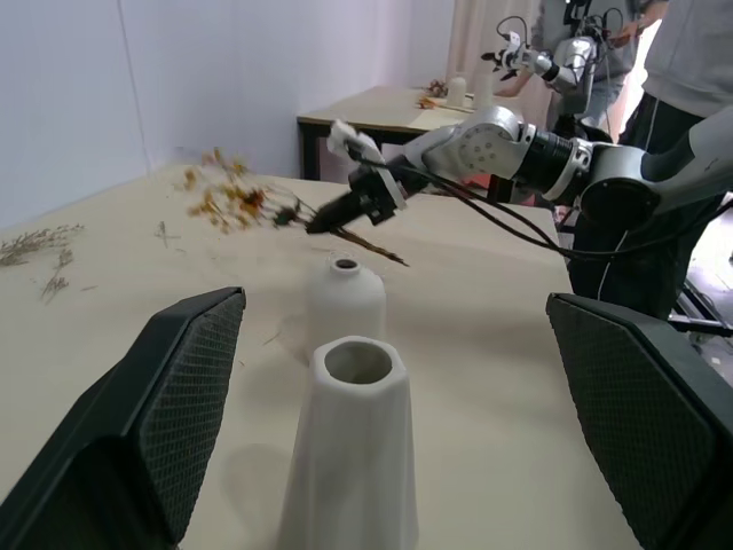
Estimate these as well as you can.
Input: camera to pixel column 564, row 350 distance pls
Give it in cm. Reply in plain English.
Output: In camera coordinates, pixel column 564, row 350 has a depth of 9.8 cm.
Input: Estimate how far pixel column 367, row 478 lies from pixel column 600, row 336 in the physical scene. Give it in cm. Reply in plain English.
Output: The direct distance between pixel column 600, row 336 and pixel column 367, row 478 works out to 13.4 cm.
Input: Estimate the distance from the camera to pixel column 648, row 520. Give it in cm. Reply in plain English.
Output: Pixel column 648, row 520 is at a depth of 6.7 cm.
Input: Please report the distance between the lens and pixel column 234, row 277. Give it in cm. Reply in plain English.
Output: The image puts pixel column 234, row 277 at a depth of 56.6 cm.
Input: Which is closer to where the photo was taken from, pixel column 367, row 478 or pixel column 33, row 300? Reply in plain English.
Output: Between pixel column 33, row 300 and pixel column 367, row 478, the nearer to the camera turns out to be pixel column 367, row 478.
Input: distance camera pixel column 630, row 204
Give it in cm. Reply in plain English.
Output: The distance from the camera to pixel column 630, row 204 comes out to 40.1 cm.
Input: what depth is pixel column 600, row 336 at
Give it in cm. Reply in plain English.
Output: The depth of pixel column 600, row 336 is 8.2 cm.
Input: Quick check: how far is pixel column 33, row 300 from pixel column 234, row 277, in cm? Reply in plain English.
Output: The straight-line distance between pixel column 33, row 300 and pixel column 234, row 277 is 22.3 cm.
